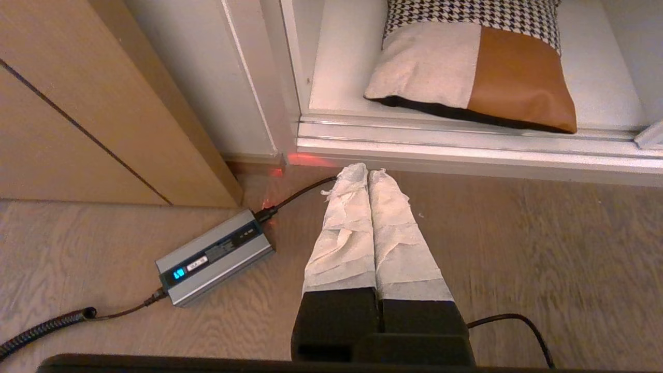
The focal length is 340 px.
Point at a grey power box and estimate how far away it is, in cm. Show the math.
Location: (233, 245)
Edge pixels: (164, 287), (262, 231)
Apparent span = √((262 − 164)² + (287 − 231)²) = 113 px
Physical span ≈ 21.1 cm
Depth = focal length × physical span / apparent span = 340 × 21.1 / 113 = 63.5 cm
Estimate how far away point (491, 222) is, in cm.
73.3
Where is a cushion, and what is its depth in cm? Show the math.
Location: (468, 68)
Edge pixels: (376, 66), (561, 66)
Apparent span = 561 − 376 = 185 px
Physical span ≈ 37.4 cm
Depth = focal length × physical span / apparent span = 340 × 37.4 / 185 = 68.7 cm
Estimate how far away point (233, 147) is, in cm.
72.7
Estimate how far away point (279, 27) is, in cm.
54.9
